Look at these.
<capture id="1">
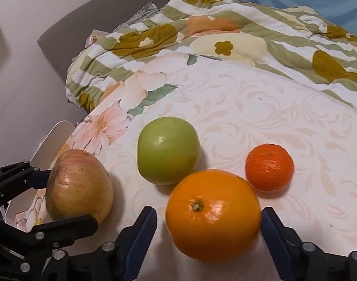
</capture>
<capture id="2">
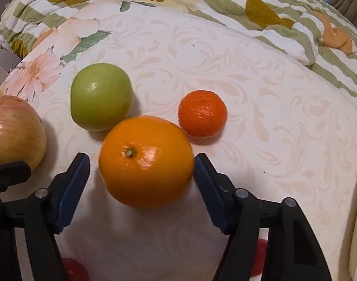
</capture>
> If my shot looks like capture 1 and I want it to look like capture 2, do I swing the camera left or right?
right
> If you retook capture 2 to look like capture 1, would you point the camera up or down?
up
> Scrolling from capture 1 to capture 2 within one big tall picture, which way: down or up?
down
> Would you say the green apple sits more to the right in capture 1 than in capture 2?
yes
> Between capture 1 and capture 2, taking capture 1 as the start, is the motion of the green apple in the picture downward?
no
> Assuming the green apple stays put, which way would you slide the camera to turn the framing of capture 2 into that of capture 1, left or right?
left
